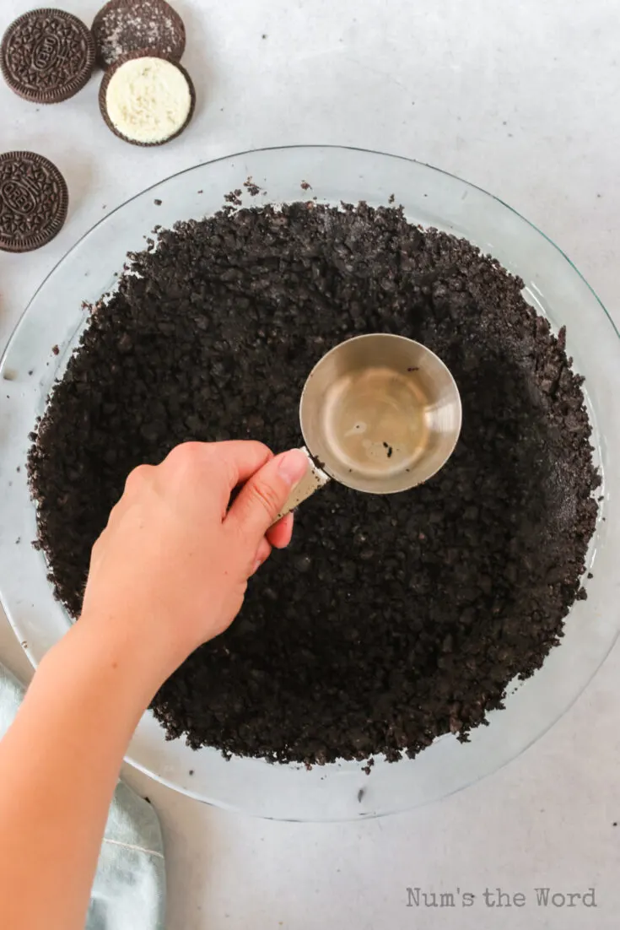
<question>How far does the camera sit from the round cookie at <147, 99>?</question>
<answer>About 19.3in</answer>
<question>What's the distance between the metal measuring cup at <377, 417> and the round cookie at <147, 99>?</question>
<answer>About 7.4in</answer>
<question>At what distance from the camera does the metal measuring cup at <377, 417> appear?</question>
<answer>About 17.5in</answer>
<question>How far apart are pixel <211, 421> and pixel <290, 345> in real space, point to point?</question>
<answer>About 1.9in</answer>
<question>Give me the range from the camera to pixel <346, 725>.</question>
<answer>About 18.0in</answer>
<question>Not the pixel distance, the real one: how far is pixel <346, 725> from pixel <463, 235>?</question>
<answer>About 8.7in</answer>
